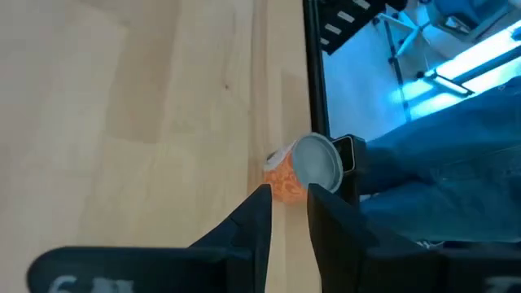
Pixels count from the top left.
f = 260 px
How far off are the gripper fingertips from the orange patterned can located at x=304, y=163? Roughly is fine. Around 6 inches.
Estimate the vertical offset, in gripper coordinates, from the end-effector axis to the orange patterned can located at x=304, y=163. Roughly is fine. Down 2 inches.
